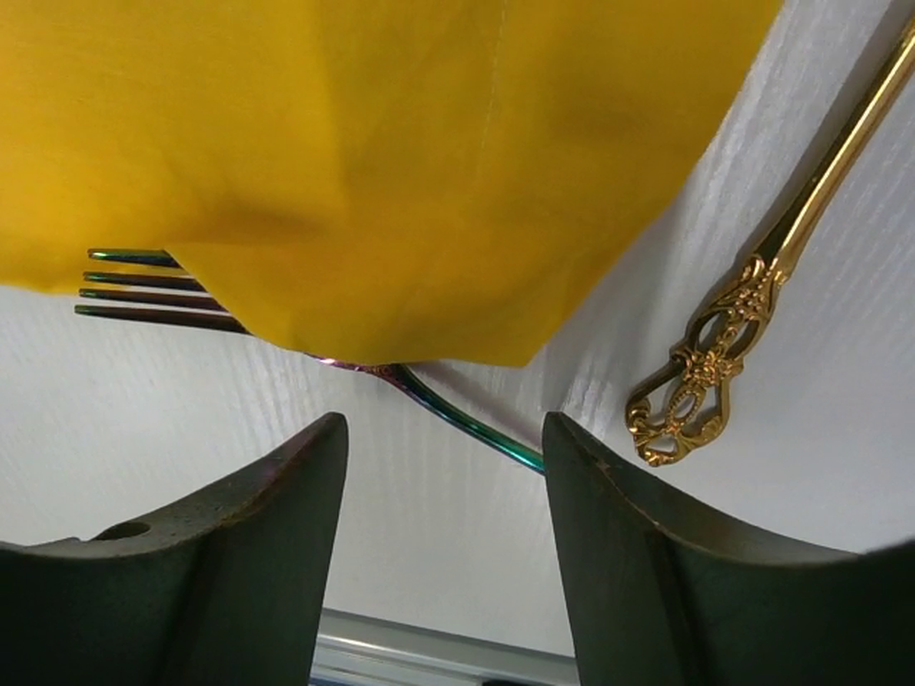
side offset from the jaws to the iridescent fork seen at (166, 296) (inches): left by 2.8
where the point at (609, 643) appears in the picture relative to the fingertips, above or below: below
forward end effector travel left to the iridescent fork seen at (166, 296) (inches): 0.9
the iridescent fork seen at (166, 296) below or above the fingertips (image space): above
